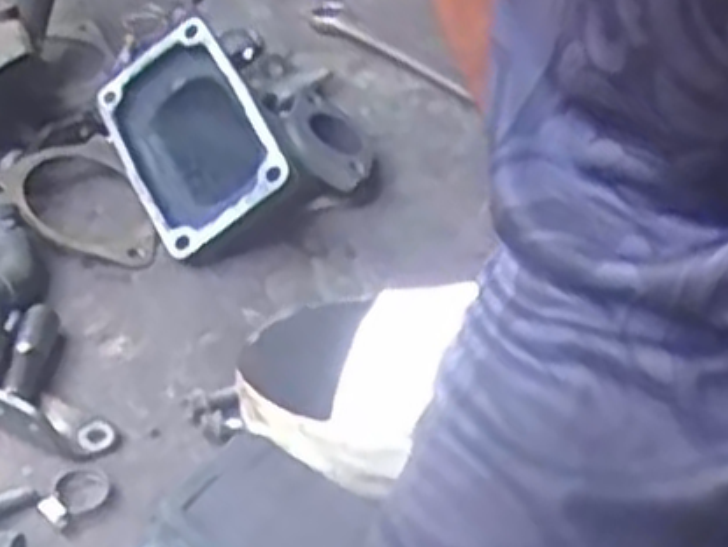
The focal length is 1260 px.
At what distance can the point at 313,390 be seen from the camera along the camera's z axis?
2.130ft

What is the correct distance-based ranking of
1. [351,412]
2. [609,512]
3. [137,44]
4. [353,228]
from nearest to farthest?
1. [609,512]
2. [351,412]
3. [353,228]
4. [137,44]

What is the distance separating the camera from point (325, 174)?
83.4 centimetres

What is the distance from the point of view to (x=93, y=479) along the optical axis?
65.3cm

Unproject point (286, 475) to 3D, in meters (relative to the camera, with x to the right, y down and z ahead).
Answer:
(-0.035, 0.091, 0.562)

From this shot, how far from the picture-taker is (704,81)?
0.322 m

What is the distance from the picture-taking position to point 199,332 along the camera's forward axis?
0.741m

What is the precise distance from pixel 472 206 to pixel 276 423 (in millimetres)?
253

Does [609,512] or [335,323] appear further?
[335,323]

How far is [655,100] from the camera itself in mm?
334

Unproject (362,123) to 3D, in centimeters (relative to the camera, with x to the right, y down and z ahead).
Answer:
(-0.1, -10.5, 88.1)

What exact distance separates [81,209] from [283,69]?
0.208m

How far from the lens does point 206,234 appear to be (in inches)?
30.74

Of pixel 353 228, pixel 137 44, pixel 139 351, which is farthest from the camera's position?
pixel 137 44

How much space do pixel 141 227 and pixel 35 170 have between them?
0.079m

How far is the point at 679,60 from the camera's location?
322 millimetres

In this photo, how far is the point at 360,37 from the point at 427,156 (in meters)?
0.144

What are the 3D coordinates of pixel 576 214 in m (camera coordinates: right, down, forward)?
(0.060, -0.017, 0.364)

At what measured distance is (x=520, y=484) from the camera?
0.351 metres

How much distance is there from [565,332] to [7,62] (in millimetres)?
544

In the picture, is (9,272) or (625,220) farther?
(9,272)

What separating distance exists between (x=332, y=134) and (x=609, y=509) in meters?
0.520

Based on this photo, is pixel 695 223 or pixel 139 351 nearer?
pixel 695 223
